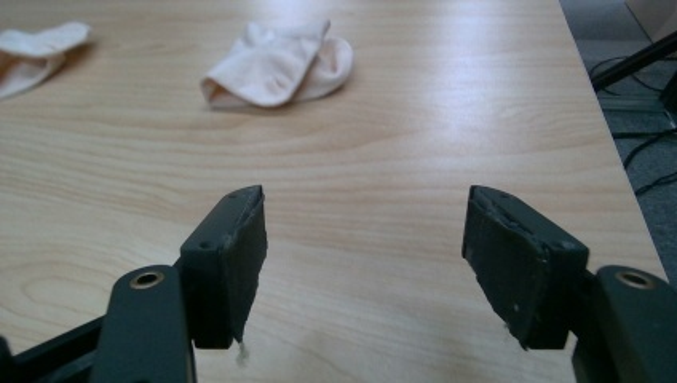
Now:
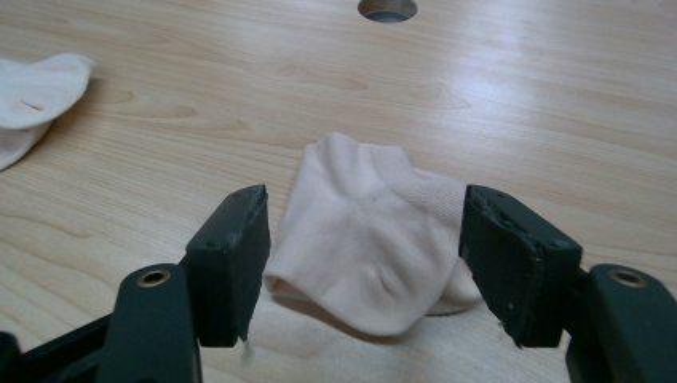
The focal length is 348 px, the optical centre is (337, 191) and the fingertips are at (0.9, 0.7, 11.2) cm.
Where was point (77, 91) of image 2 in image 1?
[80, 37]
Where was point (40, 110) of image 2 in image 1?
[55, 48]
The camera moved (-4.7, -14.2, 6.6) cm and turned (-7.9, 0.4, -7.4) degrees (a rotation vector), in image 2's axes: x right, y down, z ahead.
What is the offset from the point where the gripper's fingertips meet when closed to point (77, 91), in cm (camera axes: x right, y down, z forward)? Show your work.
Match in image 1: (80, 37)
Lens distortion: small
With the camera's turn undone = (80, 37) rotated by (7.9, -0.4, 7.4) degrees = (82, -62)
Shift in y = -62 - 91 = -153 px
Pixels from centre = -62 - 191 = -253 px
Depth = (focal length × move down - pixels from centre × move ahead) / shift = (348 × (-14.2) - (-253) × 6.6) / (-153) = (-4941.6 - (-1669.8)) / (-153) = -3271.8 / (-153) = 21.4 cm
Right of the camera ≈ -16.2 cm
Down from the camera ≈ -6.2 cm
Offset = (right, down, depth) - fingertips = (-16.2, -6.2, 21.4) - (0.9, 0.7, 11.2) = (-17.1, -6.9, 10.2) cm
Would closing now pinch that exact spot? no
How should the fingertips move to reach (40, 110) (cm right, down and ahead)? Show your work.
Match in image 1: (55, 48)
Lens distortion: small
With the camera's turn undone = (55, 48) rotated by (7.9, -0.4, 7.4) degrees = (54, -52)
Shift in y = -52 - 110 = -162 px
Pixels from centre = -52 - 191 = -243 px
Depth = (focal length × move down - pixels from centre × move ahead) / shift = (348 × (-14.2) - (-243) × 6.6) / (-162) = (-4941.6 - (-1603.8)) / (-162) = -3337.8 / (-162) = 20.6 cm
Right of the camera ≈ -17.8 cm
Down from the camera ≈ -4.8 cm
Offset = (right, down, depth) - fingertips = (-17.8, -4.8, 20.6) - (0.9, 0.7, 11.2) = (-18.7, -5.5, 9.4) cm
Would closing now pinch that exact spot? no
